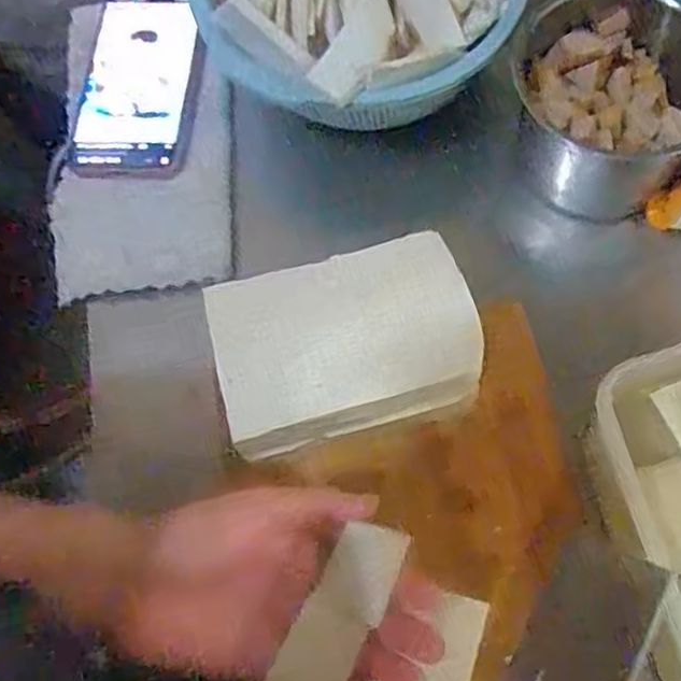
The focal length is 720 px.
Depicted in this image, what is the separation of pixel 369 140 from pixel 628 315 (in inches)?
8.87

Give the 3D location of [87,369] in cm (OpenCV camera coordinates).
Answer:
(-16.1, 1.8, 50.6)

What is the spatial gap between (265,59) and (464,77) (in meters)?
0.123

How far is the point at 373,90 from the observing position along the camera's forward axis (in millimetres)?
443

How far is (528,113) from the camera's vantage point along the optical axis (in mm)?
450

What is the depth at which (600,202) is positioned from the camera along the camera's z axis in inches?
18.38

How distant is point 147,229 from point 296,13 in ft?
0.570

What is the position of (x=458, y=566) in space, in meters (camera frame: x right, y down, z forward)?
(0.068, 0.127, 0.401)

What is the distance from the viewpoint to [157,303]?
0.505 m

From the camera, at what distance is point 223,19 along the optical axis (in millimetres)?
454

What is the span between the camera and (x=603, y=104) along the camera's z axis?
45.2cm

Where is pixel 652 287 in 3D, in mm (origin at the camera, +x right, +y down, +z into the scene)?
(226, -39, 489)

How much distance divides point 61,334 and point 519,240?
313 mm

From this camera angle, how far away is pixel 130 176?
522 mm

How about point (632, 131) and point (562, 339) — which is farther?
point (562, 339)

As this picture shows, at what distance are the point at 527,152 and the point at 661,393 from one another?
18.8cm

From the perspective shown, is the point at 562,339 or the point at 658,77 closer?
the point at 658,77

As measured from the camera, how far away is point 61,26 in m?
0.619

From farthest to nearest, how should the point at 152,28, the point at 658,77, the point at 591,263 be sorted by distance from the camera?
the point at 152,28 → the point at 591,263 → the point at 658,77

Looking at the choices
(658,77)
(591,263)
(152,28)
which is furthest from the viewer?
(152,28)

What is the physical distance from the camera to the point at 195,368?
0.482 m

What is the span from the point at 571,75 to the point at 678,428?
244mm
